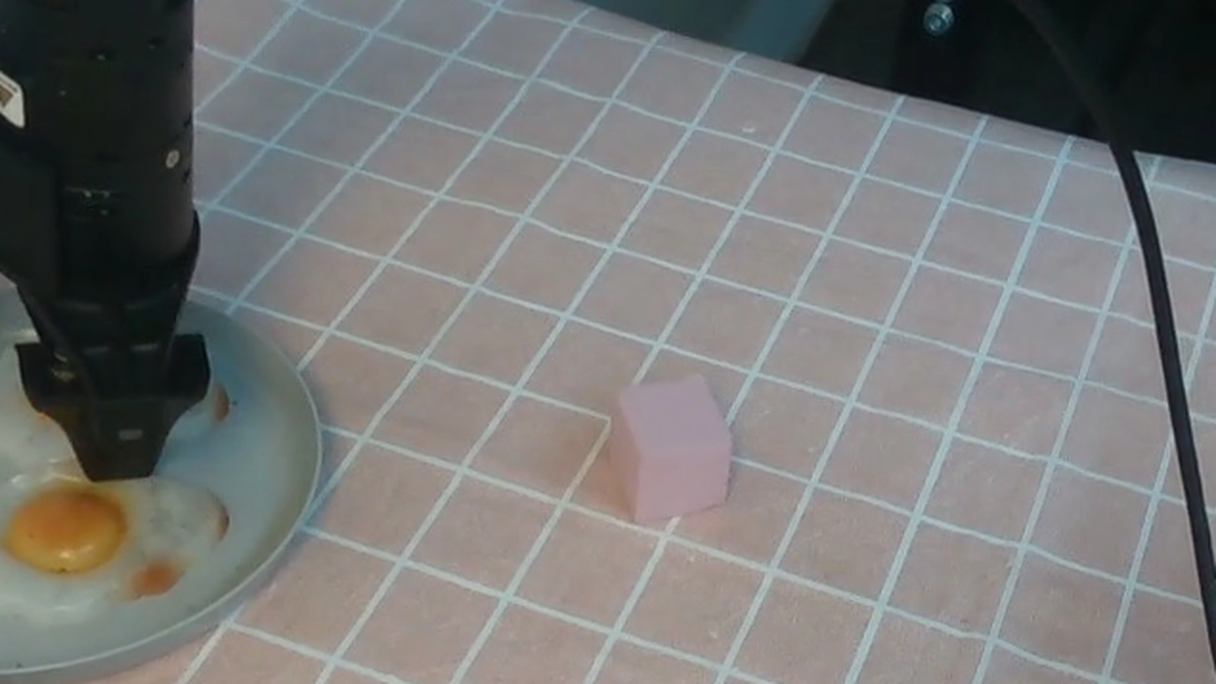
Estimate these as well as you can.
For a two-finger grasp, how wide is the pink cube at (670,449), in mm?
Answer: Just about 44 millimeters.
